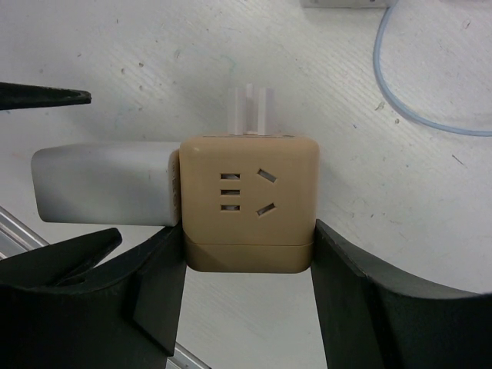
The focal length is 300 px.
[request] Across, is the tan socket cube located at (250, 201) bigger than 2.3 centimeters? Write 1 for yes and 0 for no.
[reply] 1
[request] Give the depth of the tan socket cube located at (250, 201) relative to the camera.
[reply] 4.7 inches
